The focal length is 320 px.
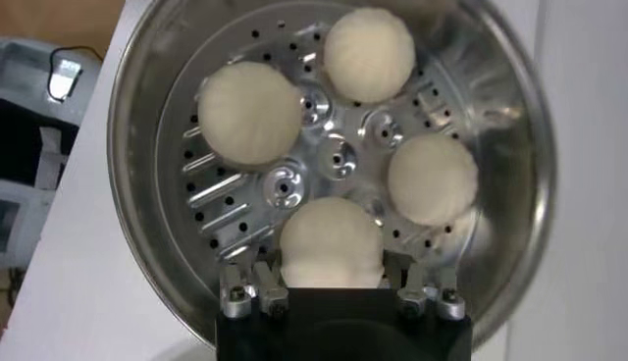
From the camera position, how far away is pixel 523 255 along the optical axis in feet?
0.714

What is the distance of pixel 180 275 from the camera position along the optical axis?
0.749 ft

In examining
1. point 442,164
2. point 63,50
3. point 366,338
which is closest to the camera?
point 366,338

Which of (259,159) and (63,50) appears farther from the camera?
(63,50)

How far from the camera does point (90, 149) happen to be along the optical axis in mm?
368

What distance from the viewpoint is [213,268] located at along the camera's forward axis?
0.756ft

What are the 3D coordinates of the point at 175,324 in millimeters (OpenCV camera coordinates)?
(-160, 159, 358)

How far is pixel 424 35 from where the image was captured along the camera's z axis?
280mm

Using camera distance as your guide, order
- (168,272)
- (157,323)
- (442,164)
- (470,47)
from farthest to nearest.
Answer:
(157,323), (470,47), (442,164), (168,272)

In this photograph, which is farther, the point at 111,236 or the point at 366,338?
the point at 111,236

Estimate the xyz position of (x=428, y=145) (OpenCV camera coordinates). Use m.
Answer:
(0.083, -0.027, 0.242)

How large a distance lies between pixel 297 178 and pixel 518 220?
0.166 m

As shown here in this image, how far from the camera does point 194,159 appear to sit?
24.4 cm

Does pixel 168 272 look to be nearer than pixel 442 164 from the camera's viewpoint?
Yes

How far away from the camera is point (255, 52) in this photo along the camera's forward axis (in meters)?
0.266

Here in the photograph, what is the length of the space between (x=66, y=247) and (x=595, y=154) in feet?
2.089

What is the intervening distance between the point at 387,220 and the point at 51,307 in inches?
14.11

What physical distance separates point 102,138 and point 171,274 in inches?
9.86

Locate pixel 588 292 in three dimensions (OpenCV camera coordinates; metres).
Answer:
(0.312, 0.128, 0.368)

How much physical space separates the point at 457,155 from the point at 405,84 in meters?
0.085

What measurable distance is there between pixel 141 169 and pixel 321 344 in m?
0.151

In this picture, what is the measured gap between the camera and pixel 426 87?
0.284 m

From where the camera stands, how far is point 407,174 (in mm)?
249
